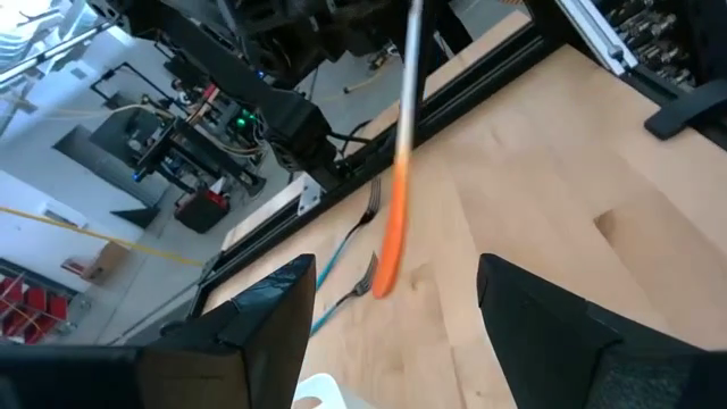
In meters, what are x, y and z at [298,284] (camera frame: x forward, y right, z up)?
(0.084, -0.015, -0.017)

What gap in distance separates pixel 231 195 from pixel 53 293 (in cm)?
333.8

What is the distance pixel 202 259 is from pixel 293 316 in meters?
3.995

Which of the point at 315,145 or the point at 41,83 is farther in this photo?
the point at 41,83

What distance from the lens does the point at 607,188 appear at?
0.288 meters

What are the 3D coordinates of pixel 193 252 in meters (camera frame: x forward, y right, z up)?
(4.052, -1.903, -0.492)

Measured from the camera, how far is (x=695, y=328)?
0.202 metres

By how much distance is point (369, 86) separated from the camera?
3.451 metres

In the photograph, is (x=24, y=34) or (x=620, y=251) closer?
(x=620, y=251)

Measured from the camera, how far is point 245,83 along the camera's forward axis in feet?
1.600

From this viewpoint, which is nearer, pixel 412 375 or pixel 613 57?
pixel 412 375

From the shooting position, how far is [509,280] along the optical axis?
0.084m

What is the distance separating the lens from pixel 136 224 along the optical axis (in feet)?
18.061

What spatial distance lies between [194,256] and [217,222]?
0.429 metres

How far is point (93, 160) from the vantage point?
5126mm

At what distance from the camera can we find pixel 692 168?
0.253 metres

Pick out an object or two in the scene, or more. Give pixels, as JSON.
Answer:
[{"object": "fork", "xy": [397, 170]}]

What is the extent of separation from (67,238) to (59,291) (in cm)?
77.4
